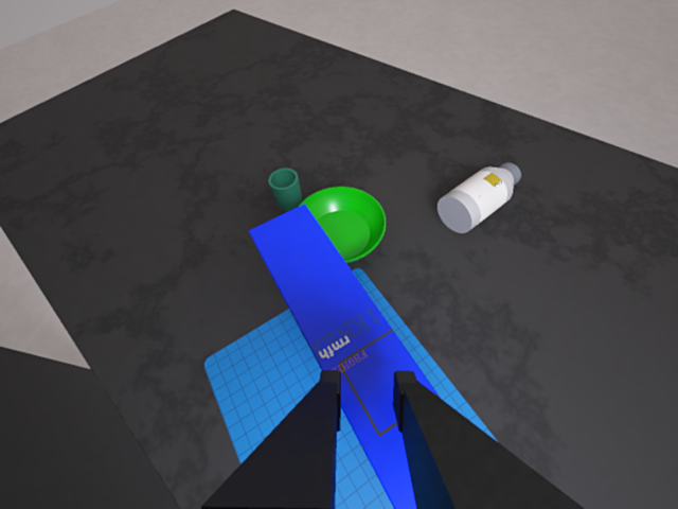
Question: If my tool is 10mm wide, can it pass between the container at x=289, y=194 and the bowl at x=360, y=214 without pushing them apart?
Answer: yes

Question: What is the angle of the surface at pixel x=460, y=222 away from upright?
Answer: about 0°

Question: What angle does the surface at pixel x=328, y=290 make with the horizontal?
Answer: about 0°

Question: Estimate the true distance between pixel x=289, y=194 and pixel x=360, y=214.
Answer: about 95mm

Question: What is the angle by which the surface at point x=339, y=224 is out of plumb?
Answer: about 90°

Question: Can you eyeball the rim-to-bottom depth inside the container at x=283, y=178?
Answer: about 39mm

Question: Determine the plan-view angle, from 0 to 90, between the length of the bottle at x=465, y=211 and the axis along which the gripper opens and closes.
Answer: about 38°

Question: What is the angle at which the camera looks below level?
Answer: about 58°

